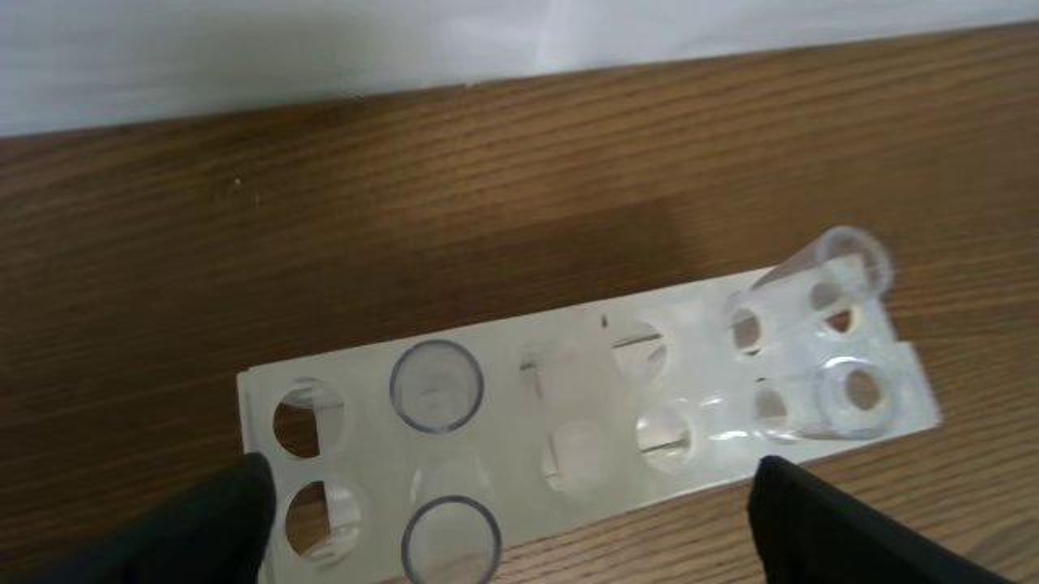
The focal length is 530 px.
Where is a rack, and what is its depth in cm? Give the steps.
Pixel: (569, 429)
Opposite edges: (555, 310), (605, 518)
Apparent span = sqrt((605 - 555)**2 + (518 - 310)**2) = 214 px
Physical span ~ 5.4 cm
Depth = focal length * physical span / apparent span = 530 * 5.4 / 214 = 13.4 cm
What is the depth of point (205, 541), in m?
0.079
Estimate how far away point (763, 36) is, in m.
0.286
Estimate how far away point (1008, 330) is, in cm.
26.6
